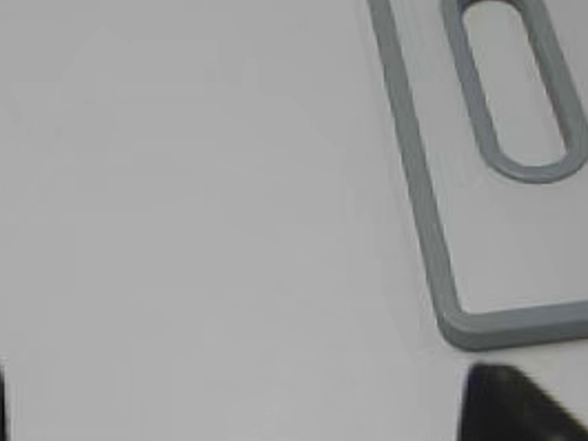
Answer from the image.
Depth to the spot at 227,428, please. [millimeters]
The spot at 227,428 has a depth from the camera of 362mm.

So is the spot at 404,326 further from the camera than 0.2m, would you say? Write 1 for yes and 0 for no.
1

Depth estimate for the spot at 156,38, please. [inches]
In camera coordinates, the spot at 156,38 has a depth of 18.5in.

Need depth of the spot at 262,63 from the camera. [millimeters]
The range from the camera to the spot at 262,63 is 454mm.

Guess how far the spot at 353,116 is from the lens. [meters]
The estimated depth of the spot at 353,116 from the camera is 0.432m.

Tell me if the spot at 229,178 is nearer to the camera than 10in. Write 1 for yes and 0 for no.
0

